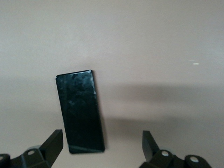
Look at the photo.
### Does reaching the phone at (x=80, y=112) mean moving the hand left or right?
For the phone at (x=80, y=112), it's left.

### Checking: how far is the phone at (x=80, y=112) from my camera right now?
Approximately 25.7 cm.

